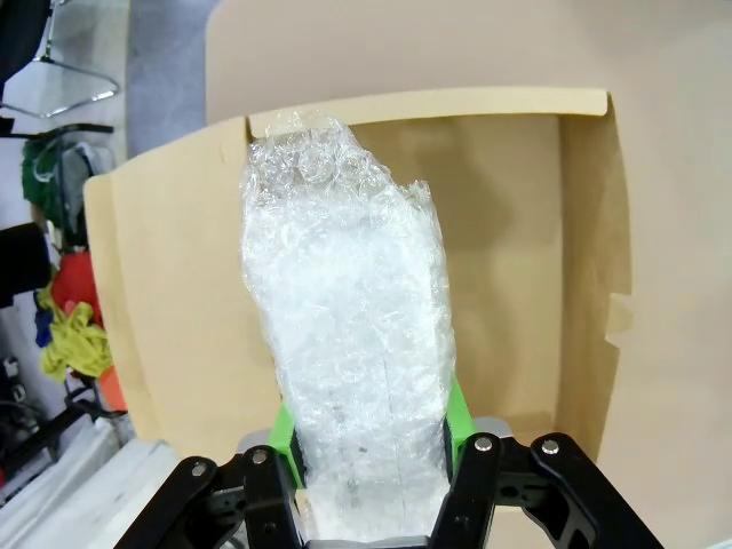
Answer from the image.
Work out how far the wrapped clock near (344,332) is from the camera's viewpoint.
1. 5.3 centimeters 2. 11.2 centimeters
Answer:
2
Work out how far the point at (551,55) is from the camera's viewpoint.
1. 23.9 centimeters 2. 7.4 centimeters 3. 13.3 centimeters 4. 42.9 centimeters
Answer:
1
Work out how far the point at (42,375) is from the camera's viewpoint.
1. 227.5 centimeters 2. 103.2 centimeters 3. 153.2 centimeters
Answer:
3
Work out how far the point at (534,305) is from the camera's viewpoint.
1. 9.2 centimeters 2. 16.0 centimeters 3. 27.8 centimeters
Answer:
3
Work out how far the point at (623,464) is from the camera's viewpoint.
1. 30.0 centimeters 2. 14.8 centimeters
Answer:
1
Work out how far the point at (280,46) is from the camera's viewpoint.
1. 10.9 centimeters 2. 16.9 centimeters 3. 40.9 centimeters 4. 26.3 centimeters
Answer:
4
